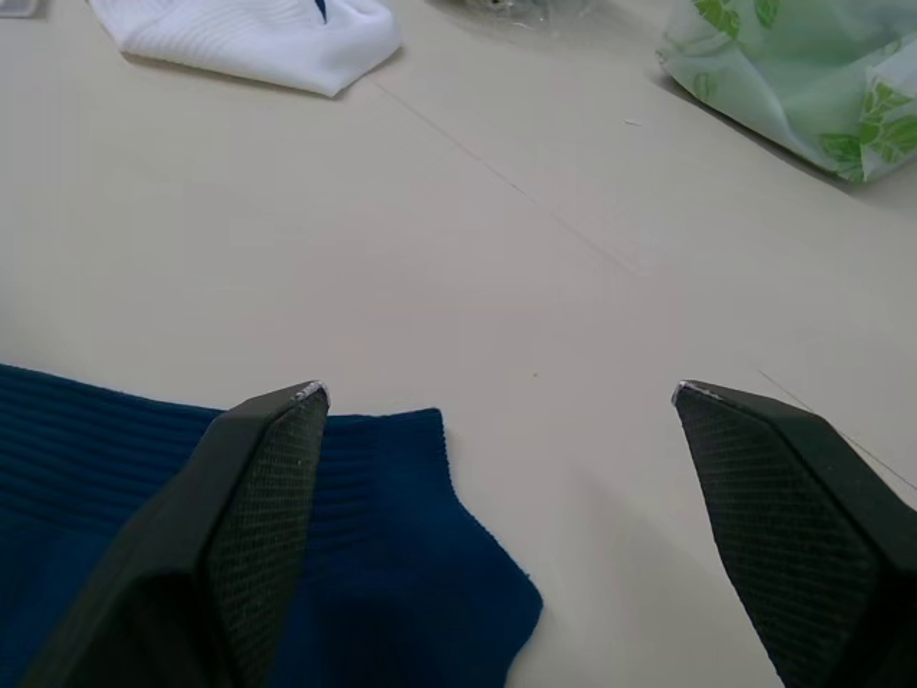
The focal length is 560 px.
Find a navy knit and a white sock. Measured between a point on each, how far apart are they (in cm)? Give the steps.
Navy knit: pixel (411, 601), depth ≈ 12.2 cm
White sock: pixel (278, 42), depth ≈ 26.2 cm
Offset across the image ≈ 21.2 cm
Depth offset = 26.2 - 12.2 = 14.0 cm
Straight-line distance = √(offset across the image² + depth offset²) = √(21.2² + 14.0²) = 25.4 cm
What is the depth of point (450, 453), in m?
0.150
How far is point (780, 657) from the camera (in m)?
0.071
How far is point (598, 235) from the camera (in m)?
0.231
